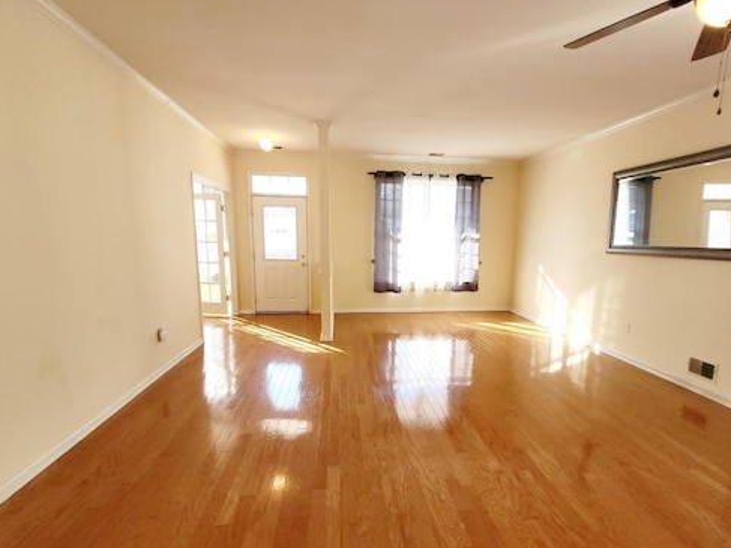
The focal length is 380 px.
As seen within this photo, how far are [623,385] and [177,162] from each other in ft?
16.0

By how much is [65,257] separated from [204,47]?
1634 mm

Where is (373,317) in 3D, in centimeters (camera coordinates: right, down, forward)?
(15, 73, 611)

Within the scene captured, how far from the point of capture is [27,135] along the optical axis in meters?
2.13

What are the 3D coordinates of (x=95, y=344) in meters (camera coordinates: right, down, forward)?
(-1.79, 0.48, 2.62)

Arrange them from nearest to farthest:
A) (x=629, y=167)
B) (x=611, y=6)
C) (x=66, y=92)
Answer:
(x=611, y=6), (x=66, y=92), (x=629, y=167)

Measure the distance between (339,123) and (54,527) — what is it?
4133 mm

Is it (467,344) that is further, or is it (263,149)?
(263,149)

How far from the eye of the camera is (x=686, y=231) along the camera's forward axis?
329 centimetres

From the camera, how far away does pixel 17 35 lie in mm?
2102

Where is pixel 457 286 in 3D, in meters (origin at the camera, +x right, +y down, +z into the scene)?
(1.61, 0.23, 6.49)

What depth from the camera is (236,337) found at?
4966mm

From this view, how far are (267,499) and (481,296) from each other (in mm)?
5546

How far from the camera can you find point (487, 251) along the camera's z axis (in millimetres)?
6607

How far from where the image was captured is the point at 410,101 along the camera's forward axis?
3685mm

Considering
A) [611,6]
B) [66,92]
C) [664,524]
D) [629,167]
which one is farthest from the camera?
[629,167]

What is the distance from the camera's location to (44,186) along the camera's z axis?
2233 mm

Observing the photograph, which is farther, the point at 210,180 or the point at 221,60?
the point at 210,180

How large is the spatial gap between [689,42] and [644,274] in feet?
7.06

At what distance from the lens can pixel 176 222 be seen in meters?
4.00

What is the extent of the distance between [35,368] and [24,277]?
49 centimetres

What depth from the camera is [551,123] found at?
4.25 m
